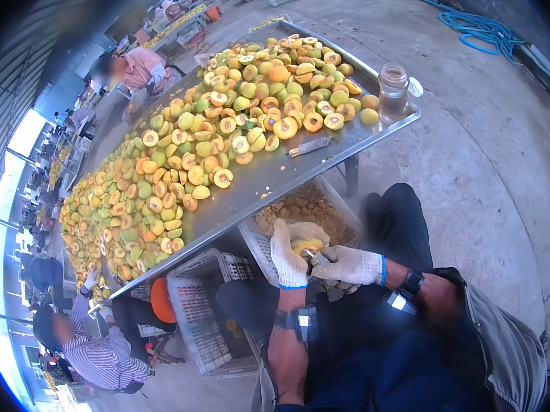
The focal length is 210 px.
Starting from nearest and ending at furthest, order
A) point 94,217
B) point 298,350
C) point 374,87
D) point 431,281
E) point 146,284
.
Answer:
1. point 431,281
2. point 298,350
3. point 374,87
4. point 94,217
5. point 146,284

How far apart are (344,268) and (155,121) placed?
2.670ft

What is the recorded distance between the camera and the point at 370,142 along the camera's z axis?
0.528m

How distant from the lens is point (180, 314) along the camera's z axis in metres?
0.828

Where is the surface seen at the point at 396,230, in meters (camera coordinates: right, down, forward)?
(0.263, 0.051, 0.404)

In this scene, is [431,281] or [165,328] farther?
[165,328]

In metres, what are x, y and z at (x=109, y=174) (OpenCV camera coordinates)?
(-0.727, -0.143, 0.709)

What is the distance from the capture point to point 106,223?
76.9 cm

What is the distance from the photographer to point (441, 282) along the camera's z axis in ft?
0.929

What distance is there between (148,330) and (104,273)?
0.479m

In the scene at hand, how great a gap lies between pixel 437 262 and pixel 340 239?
502mm

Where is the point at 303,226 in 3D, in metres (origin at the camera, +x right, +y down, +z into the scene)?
(0.052, 0.037, 0.382)

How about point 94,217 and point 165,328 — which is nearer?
point 94,217

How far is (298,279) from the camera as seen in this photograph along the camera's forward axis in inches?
15.35

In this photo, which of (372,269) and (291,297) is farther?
(291,297)

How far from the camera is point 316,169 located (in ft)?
1.814

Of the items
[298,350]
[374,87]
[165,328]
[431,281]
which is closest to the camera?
[431,281]

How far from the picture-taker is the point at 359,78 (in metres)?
0.658

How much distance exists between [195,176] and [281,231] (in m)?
0.461

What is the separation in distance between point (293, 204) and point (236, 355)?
877 mm

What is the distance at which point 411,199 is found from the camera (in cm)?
42.1

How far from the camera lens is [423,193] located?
85.4 centimetres

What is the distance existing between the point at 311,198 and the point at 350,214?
29.6cm
